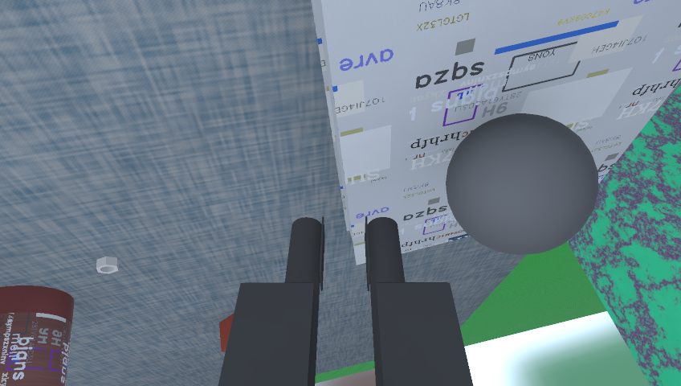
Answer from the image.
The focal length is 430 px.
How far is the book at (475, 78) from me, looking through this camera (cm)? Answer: Approximately 14.1 cm
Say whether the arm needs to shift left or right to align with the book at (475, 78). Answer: Right
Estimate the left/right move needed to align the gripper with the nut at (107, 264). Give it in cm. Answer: Left 12.2 cm
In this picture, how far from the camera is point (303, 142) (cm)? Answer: Approximately 18.6 cm
